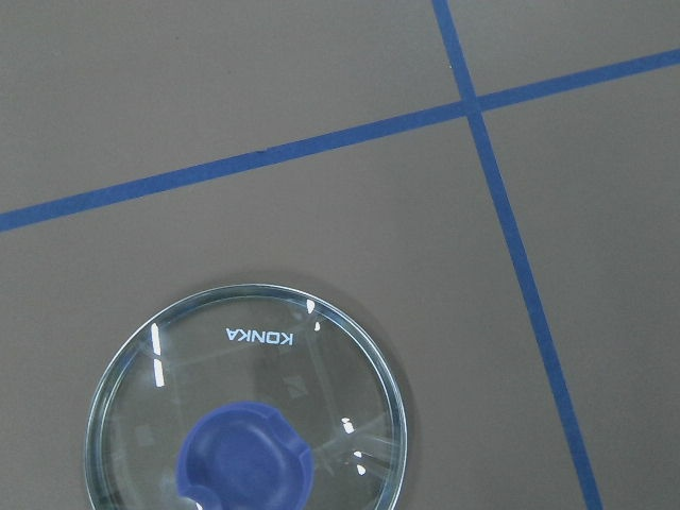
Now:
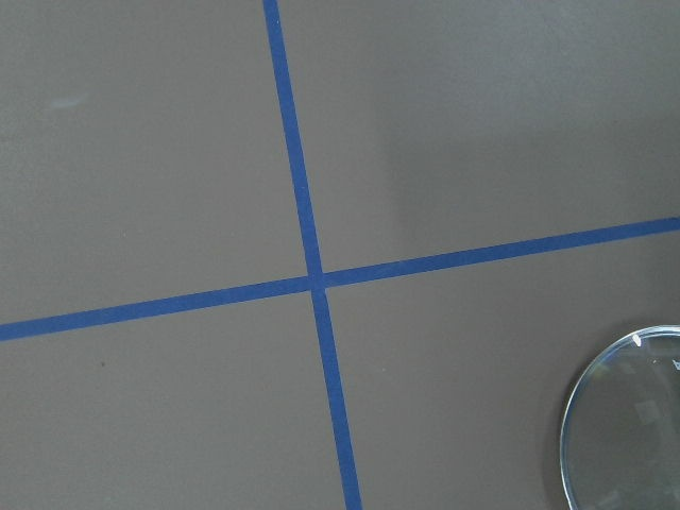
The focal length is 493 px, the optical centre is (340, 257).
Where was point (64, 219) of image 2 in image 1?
out of view
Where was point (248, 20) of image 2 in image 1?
out of view
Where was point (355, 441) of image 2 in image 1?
out of view
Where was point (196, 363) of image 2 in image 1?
out of view
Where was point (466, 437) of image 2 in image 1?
out of view
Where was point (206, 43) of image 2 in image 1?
out of view
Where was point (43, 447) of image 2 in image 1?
out of view
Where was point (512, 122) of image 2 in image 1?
[38, 54]
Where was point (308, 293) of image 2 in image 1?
out of view
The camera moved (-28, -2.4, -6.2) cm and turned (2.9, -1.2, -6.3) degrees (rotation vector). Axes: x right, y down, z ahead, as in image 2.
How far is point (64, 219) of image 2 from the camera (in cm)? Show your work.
In image 1: out of view, so can't triangulate
Depth ≈ 31.7 cm
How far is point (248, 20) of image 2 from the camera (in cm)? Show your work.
In image 1: out of view, so can't triangulate
Depth ≈ 34.4 cm
